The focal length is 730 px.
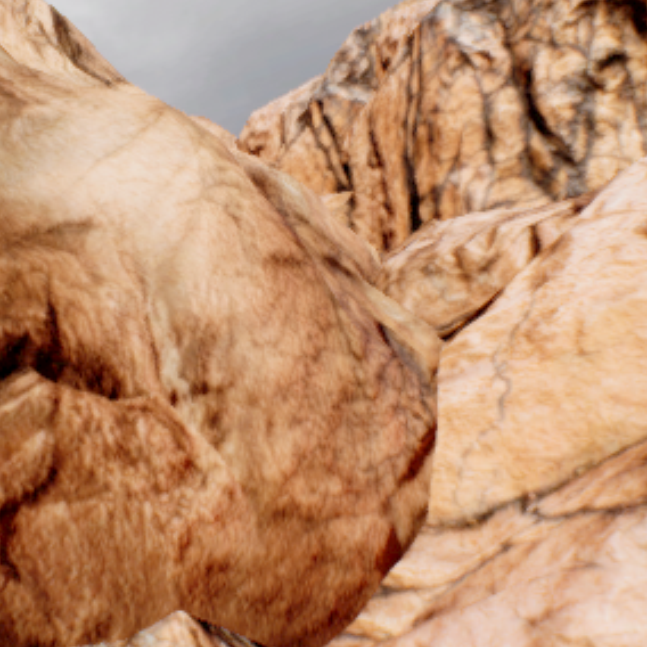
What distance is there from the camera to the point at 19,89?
878 centimetres

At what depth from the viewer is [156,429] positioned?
7.49 meters

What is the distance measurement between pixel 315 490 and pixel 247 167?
5.71m

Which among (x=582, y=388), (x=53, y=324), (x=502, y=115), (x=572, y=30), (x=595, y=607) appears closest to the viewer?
(x=53, y=324)

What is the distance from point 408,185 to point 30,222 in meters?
23.5

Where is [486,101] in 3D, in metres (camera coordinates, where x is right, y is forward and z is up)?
(5.52, 25.69, 7.83)

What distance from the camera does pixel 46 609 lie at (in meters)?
6.65

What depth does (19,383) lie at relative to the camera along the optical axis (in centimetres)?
660

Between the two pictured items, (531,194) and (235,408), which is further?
(531,194)

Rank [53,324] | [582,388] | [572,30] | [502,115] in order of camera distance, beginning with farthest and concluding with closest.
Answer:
1. [502,115]
2. [572,30]
3. [582,388]
4. [53,324]

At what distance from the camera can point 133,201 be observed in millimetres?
8521

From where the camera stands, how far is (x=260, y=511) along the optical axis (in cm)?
835

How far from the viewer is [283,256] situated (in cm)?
949

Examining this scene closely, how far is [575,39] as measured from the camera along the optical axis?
76.3 feet

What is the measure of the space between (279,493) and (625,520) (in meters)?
3.71

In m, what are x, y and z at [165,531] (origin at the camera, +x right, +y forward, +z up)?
(-1.62, 7.45, -2.04)

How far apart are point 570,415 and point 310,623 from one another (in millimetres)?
4578

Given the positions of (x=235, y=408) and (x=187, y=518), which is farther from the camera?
(x=235, y=408)

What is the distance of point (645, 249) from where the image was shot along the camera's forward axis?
11.7m

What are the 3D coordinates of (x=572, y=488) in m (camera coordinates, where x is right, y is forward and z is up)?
(3.08, 10.35, -2.02)

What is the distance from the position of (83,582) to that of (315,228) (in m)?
8.26

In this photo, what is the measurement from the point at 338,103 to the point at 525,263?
30.3 metres

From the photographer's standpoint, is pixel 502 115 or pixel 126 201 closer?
pixel 126 201
